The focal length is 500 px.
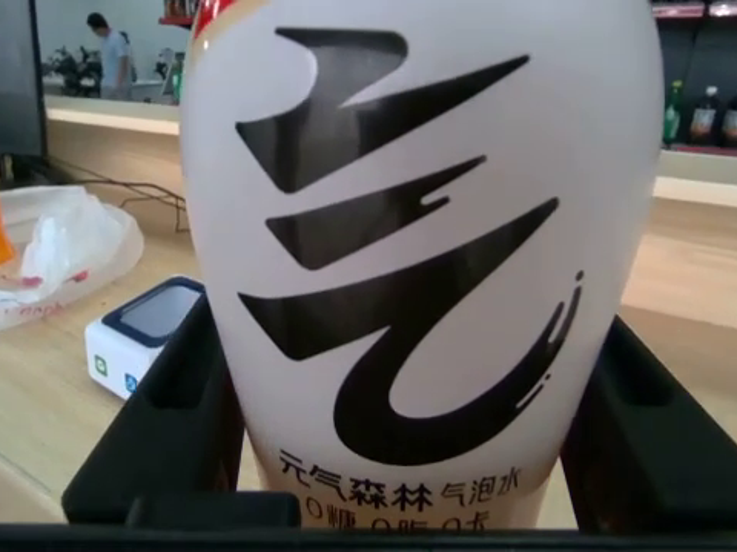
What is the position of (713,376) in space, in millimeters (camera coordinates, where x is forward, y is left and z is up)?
(452, -306, -90)

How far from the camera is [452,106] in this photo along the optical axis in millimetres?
54

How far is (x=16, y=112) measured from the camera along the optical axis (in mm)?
823

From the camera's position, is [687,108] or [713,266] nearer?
[713,266]

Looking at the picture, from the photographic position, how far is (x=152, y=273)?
2.108 ft

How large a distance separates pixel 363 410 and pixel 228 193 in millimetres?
35

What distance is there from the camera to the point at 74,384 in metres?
0.433

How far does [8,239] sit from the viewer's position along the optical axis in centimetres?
63.8

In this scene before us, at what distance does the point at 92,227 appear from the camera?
593 mm

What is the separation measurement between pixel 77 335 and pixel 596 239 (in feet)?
1.831

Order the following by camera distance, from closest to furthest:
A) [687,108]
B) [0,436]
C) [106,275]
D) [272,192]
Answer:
[272,192] < [0,436] < [106,275] < [687,108]

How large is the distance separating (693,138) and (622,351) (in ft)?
6.095

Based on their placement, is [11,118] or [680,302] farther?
[11,118]

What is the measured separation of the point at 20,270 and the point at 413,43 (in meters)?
0.671

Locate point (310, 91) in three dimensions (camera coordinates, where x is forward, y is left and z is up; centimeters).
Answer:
(5.5, 0.6, 2.0)

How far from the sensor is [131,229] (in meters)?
0.638

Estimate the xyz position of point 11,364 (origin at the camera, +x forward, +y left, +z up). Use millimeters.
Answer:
(459, 338, -84)

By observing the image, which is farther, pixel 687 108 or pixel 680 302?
pixel 687 108

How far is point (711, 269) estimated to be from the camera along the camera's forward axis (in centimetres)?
49.8

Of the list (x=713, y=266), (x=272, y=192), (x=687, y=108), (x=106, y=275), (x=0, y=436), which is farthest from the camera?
(x=687, y=108)

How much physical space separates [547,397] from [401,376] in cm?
2.4

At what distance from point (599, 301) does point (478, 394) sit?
0.070 ft

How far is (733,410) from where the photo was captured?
0.415m
